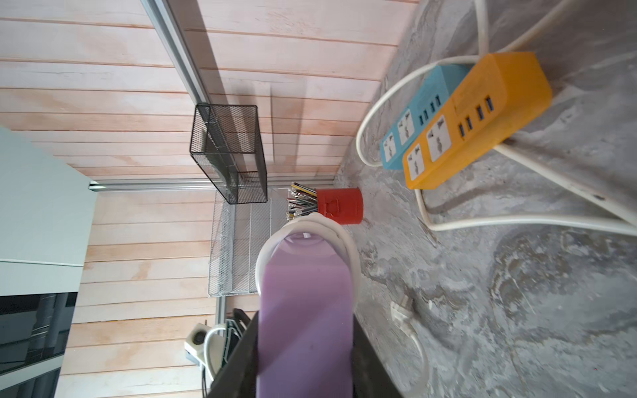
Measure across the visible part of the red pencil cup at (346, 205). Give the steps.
Real span ≈ 11.3 cm
Endpoints: (317, 207), (363, 205)
Span in the image = sqrt((363 - 317)^2 + (207 - 205)^2) = 46 px
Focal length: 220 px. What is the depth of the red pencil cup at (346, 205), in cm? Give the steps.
Depth = focal length * real span / span in the image = 220 * 11.3 / 46 = 54.0 cm
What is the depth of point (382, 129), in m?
0.440
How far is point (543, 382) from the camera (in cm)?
17.6
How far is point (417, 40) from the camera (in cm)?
31.8
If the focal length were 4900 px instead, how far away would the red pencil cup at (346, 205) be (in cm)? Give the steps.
Depth = focal length * real span / span in the image = 4900 * 11.3 / 46 = 1203.7 cm
